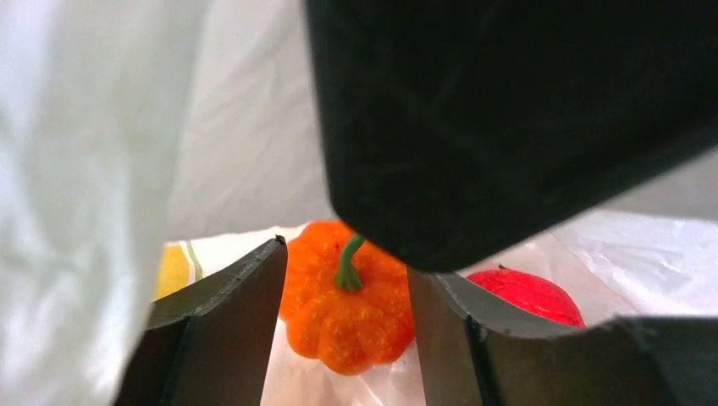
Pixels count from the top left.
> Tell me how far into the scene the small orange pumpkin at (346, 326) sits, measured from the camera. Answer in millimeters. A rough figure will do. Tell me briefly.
Depth: 161 millimeters.
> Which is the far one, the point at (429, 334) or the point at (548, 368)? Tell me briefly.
Looks like the point at (429, 334).
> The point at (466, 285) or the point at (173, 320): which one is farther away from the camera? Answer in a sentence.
That would be the point at (466, 285).
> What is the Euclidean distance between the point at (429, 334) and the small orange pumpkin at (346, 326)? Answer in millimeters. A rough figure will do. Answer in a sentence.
It comes to 66 millimeters.
